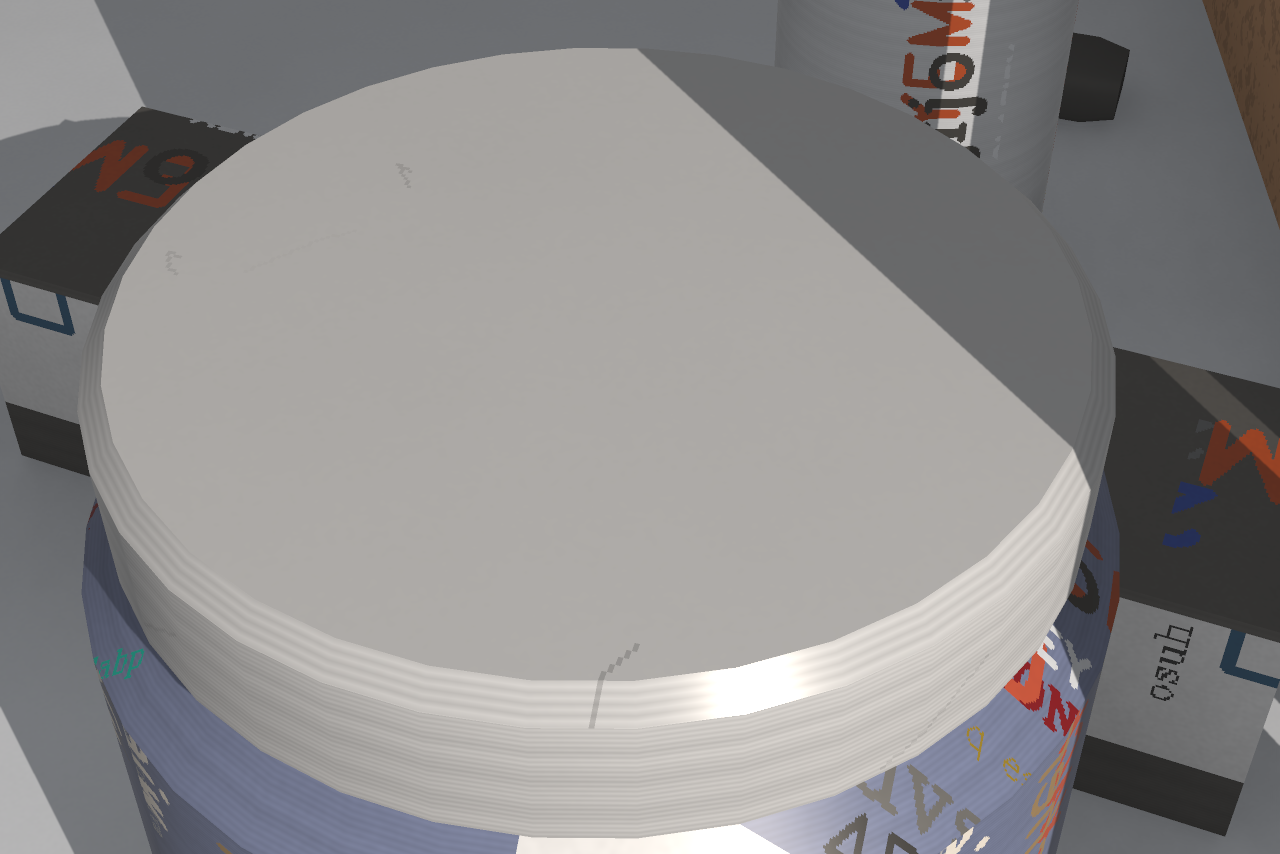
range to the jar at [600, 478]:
0.125 m
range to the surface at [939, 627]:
0.117 m
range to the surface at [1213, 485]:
0.230 m
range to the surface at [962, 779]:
0.128 m
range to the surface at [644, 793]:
0.116 m
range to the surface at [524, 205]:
0.147 m
